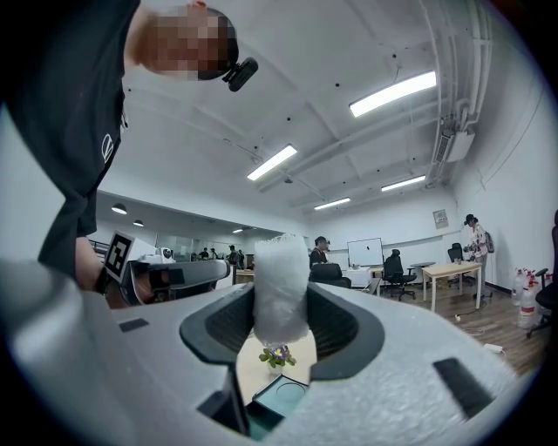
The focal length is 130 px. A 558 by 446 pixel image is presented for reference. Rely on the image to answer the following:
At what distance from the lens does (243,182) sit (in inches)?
163.58

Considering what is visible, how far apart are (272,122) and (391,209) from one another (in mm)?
4556

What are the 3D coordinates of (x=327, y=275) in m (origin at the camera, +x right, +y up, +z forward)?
(0.517, -0.605, 1.328)

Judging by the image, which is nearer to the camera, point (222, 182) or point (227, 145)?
point (227, 145)

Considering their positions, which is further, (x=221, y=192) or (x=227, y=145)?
(x=221, y=192)

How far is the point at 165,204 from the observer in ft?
8.256

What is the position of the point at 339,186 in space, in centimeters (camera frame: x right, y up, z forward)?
(199.2, 113.0, 410.3)

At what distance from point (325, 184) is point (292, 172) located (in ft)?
4.409

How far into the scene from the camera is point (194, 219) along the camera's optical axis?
537.7 centimetres

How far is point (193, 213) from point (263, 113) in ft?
9.335

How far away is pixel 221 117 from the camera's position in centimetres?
208.4

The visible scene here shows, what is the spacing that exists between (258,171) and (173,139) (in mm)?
2329

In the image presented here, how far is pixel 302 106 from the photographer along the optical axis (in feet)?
6.326

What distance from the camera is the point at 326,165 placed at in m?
3.355

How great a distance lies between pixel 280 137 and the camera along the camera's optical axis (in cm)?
261.9

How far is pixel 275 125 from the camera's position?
2330 mm

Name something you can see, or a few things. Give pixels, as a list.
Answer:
- box (282, 396)

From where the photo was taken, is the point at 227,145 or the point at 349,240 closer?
the point at 227,145
